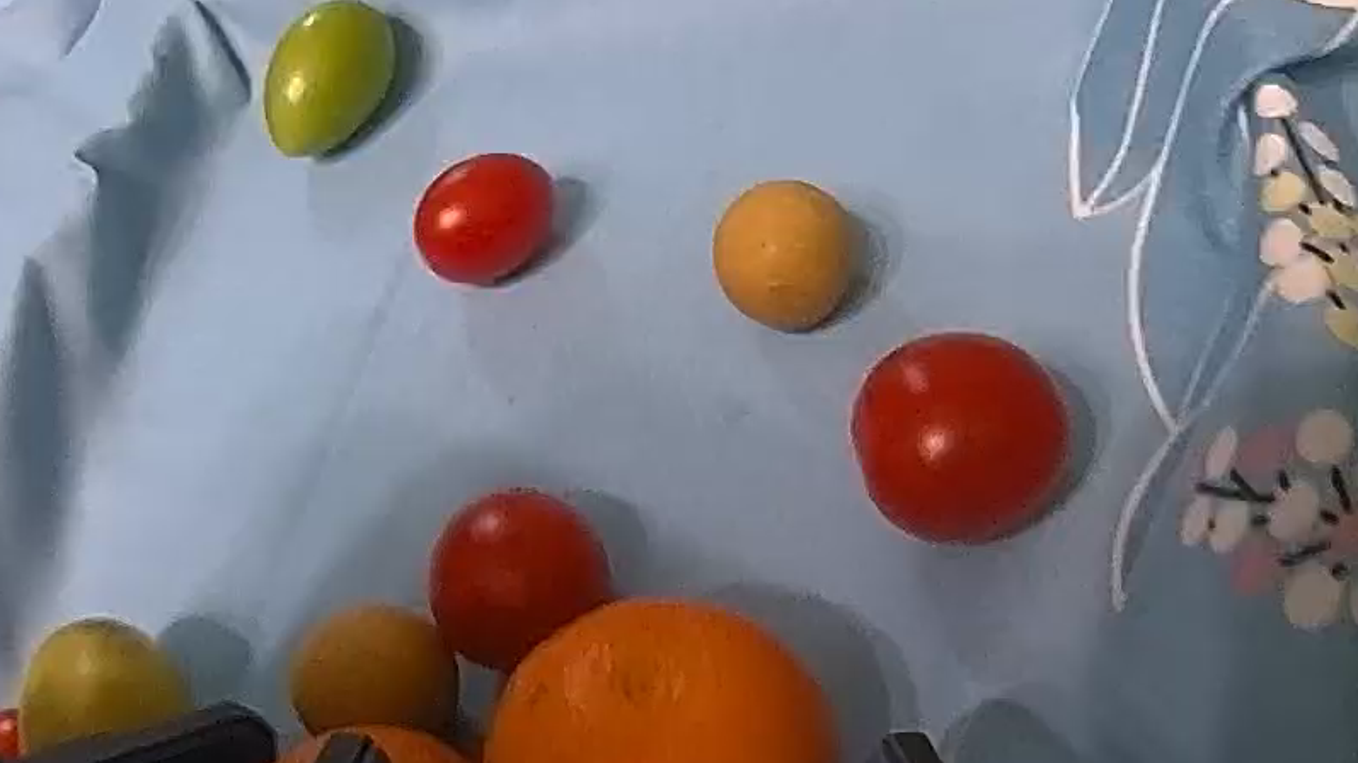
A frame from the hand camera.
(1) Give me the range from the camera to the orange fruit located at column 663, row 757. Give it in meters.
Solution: ~0.117 m
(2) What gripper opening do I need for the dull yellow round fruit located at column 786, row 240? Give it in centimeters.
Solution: ~2.5 cm
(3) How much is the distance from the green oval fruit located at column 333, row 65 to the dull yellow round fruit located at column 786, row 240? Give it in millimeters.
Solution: ~142 mm
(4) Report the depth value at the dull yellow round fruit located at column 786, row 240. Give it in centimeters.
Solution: ~17.1 cm
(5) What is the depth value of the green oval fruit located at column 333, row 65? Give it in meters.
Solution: ~0.245 m
